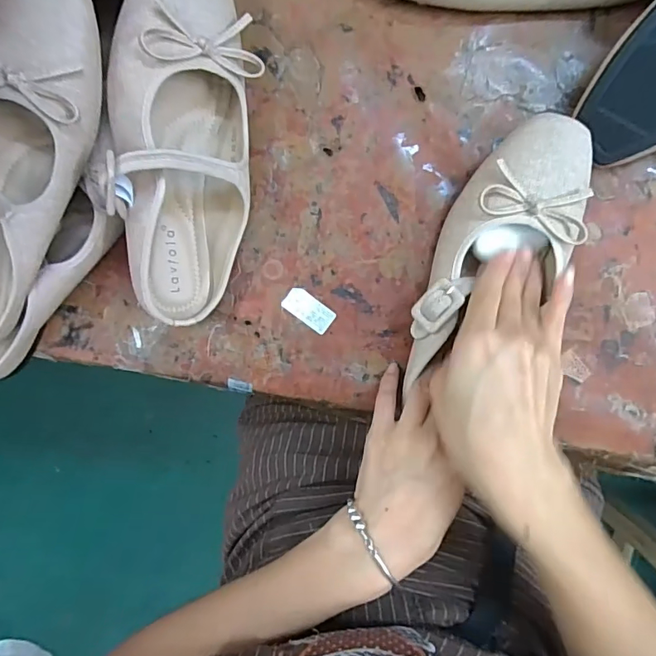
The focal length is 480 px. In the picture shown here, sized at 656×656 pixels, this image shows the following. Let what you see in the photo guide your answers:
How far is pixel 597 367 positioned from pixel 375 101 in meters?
0.264

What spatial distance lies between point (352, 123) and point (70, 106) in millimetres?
185

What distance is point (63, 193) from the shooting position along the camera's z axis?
12.32 inches

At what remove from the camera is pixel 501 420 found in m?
0.269

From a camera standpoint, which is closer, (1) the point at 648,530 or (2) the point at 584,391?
(2) the point at 584,391

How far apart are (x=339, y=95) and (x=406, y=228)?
0.358 ft

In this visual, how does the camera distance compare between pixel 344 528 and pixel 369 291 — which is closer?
pixel 344 528

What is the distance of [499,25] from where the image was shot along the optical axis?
1.123 ft

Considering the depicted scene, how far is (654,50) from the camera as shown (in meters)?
0.295

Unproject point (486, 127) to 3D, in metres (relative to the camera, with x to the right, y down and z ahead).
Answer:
(0.118, -0.149, 0.353)

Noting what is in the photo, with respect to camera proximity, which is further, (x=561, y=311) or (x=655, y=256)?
(x=655, y=256)

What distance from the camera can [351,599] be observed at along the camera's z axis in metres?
0.295

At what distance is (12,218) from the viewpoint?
296 millimetres

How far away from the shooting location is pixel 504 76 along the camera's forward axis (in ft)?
1.143

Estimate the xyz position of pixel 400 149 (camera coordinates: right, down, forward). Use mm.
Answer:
(54, -133, 355)

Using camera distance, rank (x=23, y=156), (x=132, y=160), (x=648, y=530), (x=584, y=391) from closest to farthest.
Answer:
(x=132, y=160) → (x=23, y=156) → (x=584, y=391) → (x=648, y=530)

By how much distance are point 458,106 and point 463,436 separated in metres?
0.240

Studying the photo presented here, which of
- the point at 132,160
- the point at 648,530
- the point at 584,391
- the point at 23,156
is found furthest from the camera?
the point at 648,530

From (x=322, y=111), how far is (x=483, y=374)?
0.742 feet

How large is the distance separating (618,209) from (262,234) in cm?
26.8

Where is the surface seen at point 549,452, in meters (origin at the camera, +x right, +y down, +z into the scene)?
(0.129, 0.072, 0.273)

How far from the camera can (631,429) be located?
0.363 m

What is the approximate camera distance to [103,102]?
0.314 metres
